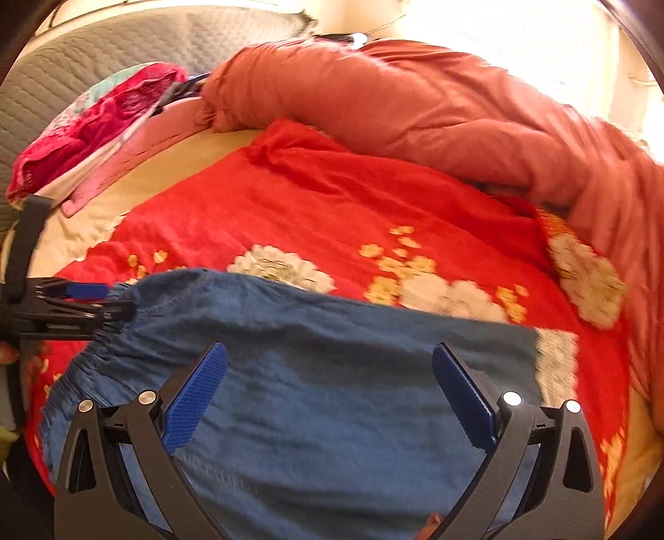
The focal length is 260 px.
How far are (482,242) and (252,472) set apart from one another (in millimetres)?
368

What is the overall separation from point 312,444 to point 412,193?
33.4cm

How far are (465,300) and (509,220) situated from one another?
167 mm

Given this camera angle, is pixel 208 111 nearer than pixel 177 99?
Yes

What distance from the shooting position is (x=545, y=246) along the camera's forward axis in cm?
26.9

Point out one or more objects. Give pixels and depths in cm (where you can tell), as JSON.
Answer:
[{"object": "grey padded headboard", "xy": [104, 54]}, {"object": "bulky orange quilt", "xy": [415, 108], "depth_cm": 33.9}, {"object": "pants", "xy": [332, 395], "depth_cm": 17.1}]

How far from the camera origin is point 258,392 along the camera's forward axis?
0.536 feet

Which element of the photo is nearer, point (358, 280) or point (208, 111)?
point (358, 280)

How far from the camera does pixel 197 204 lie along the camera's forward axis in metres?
0.316

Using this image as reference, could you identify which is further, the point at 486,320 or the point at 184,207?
the point at 184,207

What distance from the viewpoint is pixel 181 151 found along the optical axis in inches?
20.06

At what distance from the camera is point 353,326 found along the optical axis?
196 mm

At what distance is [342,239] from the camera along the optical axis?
298 millimetres

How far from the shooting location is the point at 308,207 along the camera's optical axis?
0.338m

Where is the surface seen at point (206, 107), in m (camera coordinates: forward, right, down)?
(0.587, -0.372, -0.507)

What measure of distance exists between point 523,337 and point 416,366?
134 mm

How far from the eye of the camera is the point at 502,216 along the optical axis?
305 mm

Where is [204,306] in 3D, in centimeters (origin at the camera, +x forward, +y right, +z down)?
(18.8, -10.1, 2.6)
